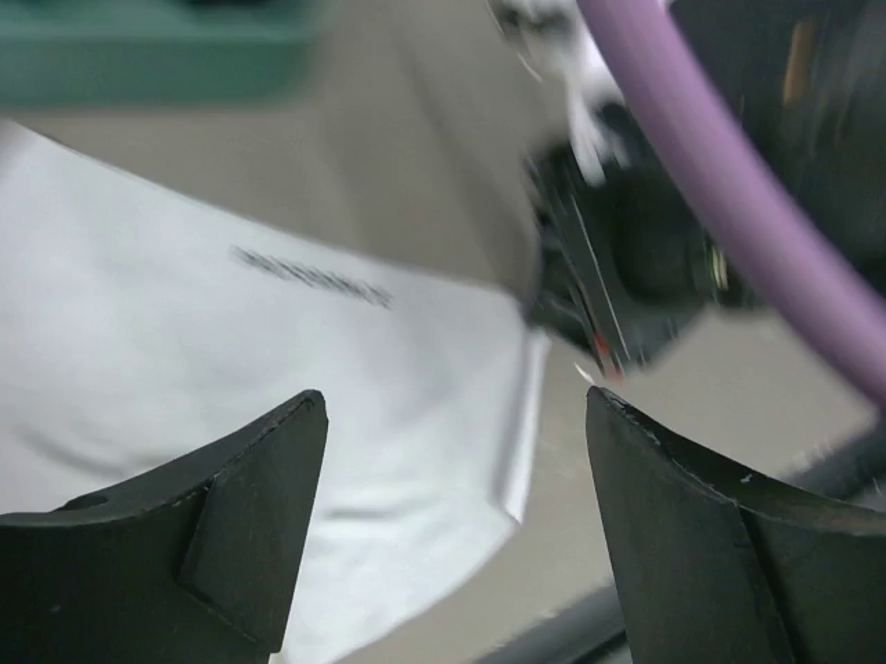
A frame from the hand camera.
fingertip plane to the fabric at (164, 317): 10 centimetres
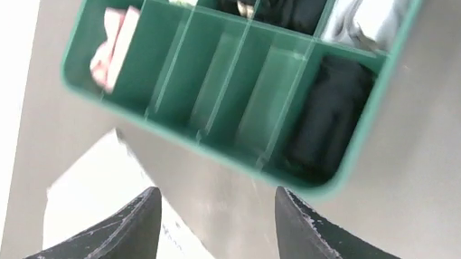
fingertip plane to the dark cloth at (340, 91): 14 centimetres
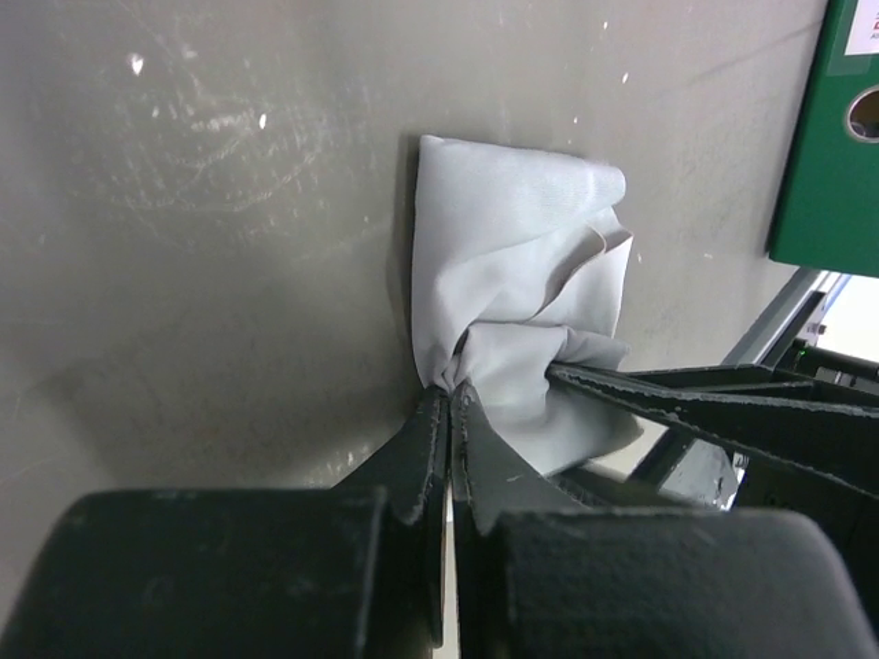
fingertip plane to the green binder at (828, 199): 18 centimetres
